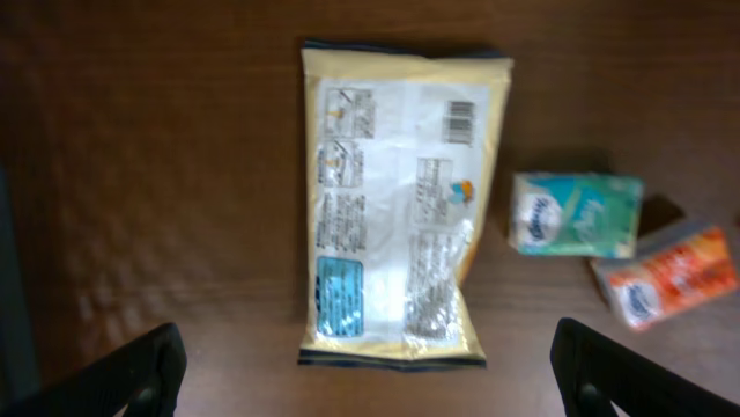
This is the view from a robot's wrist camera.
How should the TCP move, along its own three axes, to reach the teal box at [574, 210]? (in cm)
right 13, down 3, forward 14
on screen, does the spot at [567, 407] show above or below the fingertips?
below
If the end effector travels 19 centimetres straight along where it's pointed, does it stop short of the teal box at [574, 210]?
no
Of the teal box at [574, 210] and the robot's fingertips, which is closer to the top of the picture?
the teal box at [574, 210]
